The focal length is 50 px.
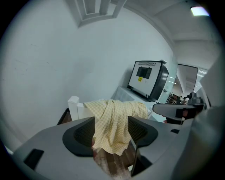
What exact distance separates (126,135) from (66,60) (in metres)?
1.053

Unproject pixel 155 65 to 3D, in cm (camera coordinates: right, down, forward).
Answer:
(48.7, -28.6, 46.4)

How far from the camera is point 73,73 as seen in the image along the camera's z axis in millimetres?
706

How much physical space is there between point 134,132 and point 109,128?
8.8 cm

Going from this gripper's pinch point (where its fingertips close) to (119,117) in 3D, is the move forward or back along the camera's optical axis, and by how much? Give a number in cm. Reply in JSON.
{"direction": "forward", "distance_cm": 2.8}

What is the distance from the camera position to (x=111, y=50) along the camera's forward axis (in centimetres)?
72.0

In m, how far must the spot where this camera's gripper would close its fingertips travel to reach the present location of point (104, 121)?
0.039

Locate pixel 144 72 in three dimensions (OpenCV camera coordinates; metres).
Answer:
(0.416, -0.236, 0.597)

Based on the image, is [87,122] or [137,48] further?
[137,48]

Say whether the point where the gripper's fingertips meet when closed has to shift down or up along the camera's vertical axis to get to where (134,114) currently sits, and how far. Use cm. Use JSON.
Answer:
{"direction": "down", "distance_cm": 2.2}

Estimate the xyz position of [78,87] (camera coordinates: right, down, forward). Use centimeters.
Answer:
(-56.6, -6.1, 79.8)

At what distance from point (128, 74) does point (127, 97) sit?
49.2 cm

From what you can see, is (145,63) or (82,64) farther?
(82,64)

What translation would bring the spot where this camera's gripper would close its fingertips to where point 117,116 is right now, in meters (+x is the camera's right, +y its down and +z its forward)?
(0.008, 0.018, 0.026)

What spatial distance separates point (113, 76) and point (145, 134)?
0.889 meters

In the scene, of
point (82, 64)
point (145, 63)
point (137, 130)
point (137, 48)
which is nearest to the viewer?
point (137, 130)

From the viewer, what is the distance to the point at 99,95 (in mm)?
954

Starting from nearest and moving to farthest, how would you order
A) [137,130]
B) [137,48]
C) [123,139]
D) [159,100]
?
[137,130], [123,139], [137,48], [159,100]

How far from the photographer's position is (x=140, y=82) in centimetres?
65.0

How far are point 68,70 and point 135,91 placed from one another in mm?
1116

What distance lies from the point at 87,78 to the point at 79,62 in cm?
28.4

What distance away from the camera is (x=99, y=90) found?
916 mm

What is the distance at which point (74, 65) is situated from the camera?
66.9 centimetres

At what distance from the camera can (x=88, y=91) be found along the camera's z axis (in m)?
0.869

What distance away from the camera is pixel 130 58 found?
2.729 ft

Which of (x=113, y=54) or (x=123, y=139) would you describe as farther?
(x=113, y=54)

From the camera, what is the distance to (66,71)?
65.6cm
